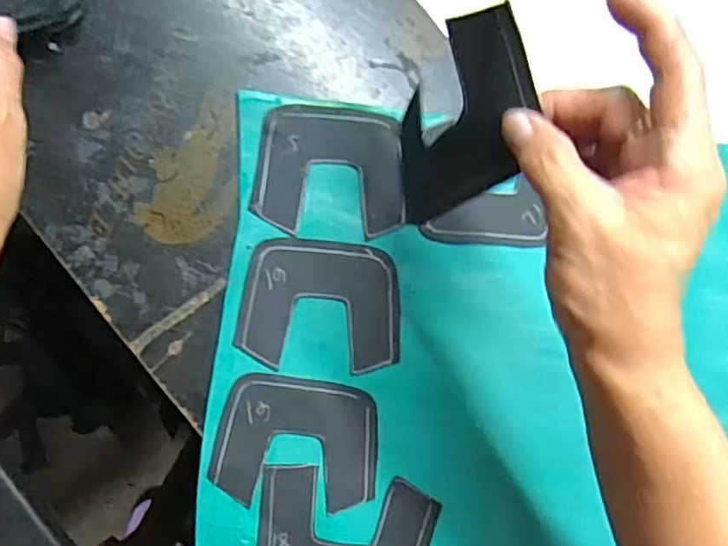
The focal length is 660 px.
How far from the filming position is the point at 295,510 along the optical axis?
0.396m

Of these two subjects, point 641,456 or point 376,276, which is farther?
point 376,276

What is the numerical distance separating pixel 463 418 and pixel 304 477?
0.345ft

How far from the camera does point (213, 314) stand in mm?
392

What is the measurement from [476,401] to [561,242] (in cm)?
18.0

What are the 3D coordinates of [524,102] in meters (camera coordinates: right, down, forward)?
(0.070, -0.075, 0.295)

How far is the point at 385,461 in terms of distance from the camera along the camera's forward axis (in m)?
0.407

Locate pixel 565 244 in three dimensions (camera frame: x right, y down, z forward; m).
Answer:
(0.078, -0.011, 0.264)

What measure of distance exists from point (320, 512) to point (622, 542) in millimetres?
171

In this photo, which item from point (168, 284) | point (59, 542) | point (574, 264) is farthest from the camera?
point (59, 542)

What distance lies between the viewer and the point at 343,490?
1.319 feet

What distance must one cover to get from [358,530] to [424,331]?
5.01 inches

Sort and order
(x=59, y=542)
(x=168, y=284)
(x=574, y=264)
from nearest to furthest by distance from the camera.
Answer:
(x=574, y=264) → (x=168, y=284) → (x=59, y=542)

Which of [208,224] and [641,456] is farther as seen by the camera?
[208,224]

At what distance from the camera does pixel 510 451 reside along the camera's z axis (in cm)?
42.0

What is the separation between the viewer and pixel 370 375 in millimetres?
408

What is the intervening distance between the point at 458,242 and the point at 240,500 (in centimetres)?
20.6

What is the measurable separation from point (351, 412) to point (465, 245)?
0.126 metres

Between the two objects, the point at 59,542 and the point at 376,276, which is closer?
the point at 376,276

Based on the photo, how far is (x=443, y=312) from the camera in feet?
1.371

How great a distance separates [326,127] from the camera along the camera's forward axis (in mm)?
410

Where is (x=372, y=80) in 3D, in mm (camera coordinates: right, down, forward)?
(5, -123, 424)

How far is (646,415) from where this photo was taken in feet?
0.879
